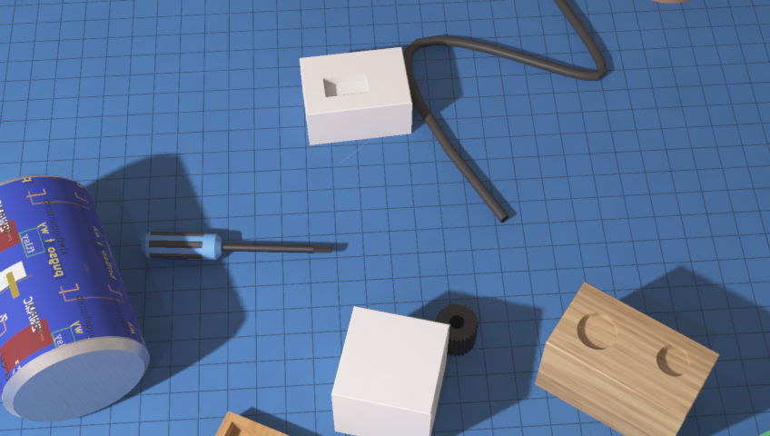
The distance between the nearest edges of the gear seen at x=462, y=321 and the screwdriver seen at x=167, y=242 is 7.2 cm.
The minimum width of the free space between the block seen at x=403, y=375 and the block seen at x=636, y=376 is 4.8 cm.
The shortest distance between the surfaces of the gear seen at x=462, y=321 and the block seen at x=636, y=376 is 3.8 cm.
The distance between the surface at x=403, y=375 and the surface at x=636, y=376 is 11.3 cm.
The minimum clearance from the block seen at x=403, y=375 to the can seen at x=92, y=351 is 9.7 cm.
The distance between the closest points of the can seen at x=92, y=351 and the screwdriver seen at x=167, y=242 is 2.2 cm.
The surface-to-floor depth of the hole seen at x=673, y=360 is 0.4 cm.
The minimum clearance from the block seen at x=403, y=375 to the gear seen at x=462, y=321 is 0.6 cm.
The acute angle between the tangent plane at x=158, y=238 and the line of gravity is 84°.
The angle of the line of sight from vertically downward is 31°.
